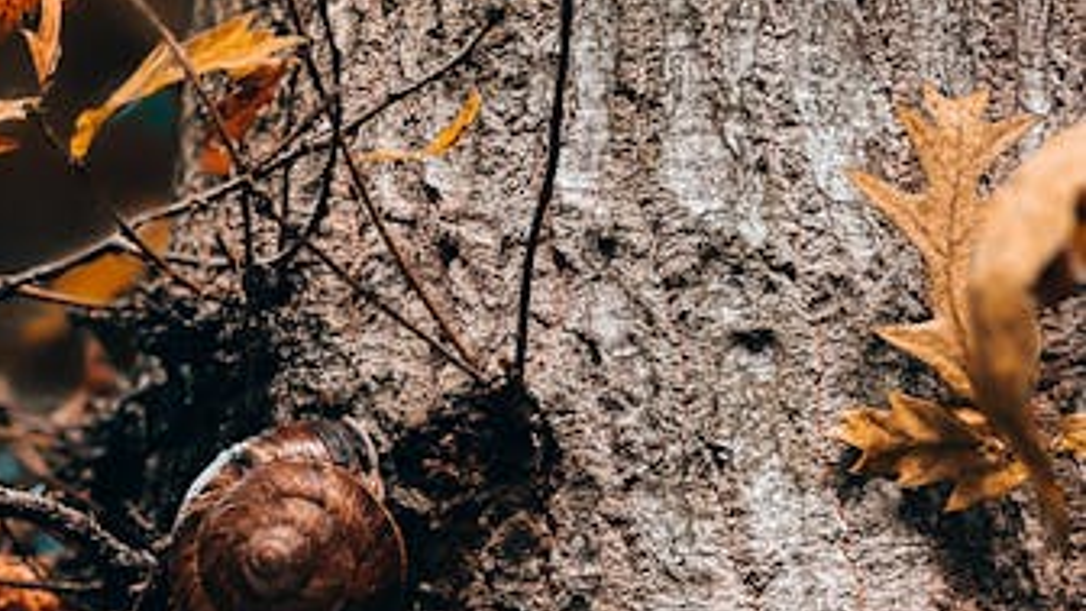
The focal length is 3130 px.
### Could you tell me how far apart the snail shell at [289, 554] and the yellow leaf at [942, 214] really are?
11.5 cm

